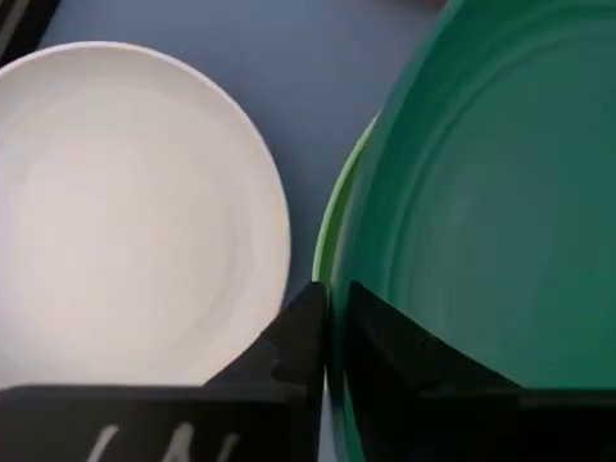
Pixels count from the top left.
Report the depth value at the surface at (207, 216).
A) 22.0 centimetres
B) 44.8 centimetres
A

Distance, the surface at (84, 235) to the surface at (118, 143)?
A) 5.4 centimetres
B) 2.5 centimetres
A

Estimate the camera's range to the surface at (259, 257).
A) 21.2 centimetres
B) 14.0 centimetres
A

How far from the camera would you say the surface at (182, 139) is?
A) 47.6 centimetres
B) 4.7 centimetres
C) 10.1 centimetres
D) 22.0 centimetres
D

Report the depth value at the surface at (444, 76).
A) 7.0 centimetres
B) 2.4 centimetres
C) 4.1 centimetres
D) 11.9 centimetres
D

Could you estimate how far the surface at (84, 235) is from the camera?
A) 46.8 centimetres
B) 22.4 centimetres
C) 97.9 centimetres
B

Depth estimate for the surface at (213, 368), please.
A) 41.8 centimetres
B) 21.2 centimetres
B

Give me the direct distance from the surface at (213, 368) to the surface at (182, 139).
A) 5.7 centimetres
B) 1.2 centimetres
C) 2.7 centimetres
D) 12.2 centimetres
D

